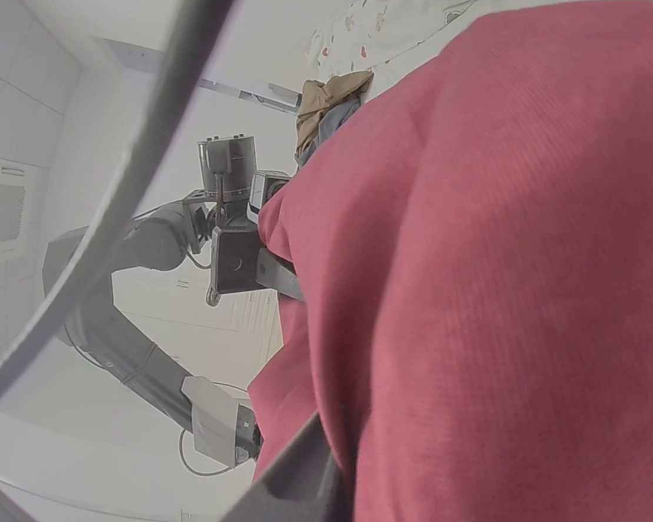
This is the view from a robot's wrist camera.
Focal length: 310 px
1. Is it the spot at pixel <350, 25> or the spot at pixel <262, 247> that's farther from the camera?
The spot at pixel <350, 25>.
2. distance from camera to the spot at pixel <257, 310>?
129.6 in.
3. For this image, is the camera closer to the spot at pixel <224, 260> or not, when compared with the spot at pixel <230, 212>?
Yes.
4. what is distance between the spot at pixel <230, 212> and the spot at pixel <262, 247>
3.2 in.
